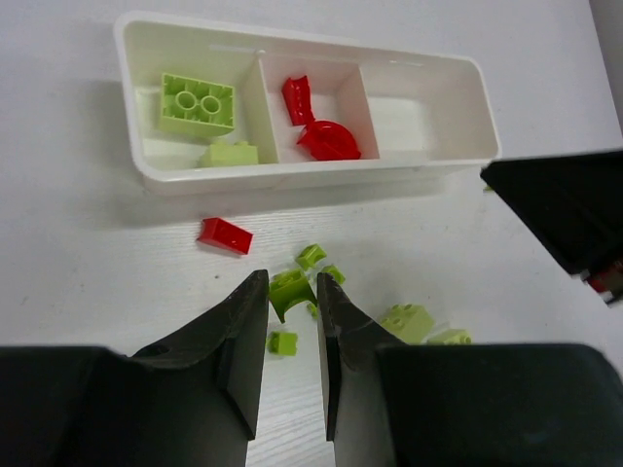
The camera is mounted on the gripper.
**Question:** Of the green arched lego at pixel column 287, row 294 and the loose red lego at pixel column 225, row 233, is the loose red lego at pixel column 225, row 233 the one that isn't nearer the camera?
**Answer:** yes

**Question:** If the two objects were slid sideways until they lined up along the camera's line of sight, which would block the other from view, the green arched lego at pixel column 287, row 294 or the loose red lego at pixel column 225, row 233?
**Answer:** the green arched lego

